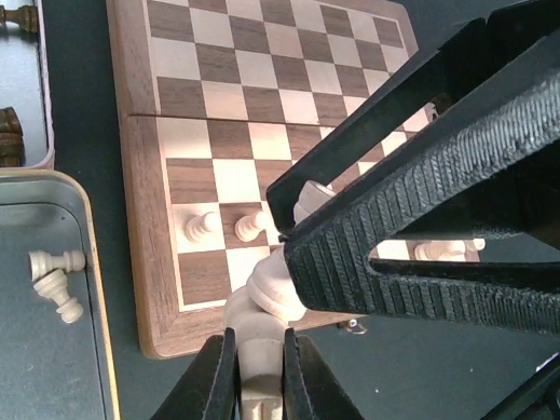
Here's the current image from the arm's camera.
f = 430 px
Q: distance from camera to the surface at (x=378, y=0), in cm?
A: Roughly 41.3 cm.
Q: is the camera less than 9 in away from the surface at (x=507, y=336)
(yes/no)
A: No.
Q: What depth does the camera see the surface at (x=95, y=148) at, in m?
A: Roughly 0.262 m.
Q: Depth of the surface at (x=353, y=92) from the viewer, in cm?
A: Roughly 35.6 cm.
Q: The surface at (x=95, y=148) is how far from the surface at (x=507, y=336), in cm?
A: Roughly 39.1 cm.
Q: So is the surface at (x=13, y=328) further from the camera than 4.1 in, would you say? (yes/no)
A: Yes.
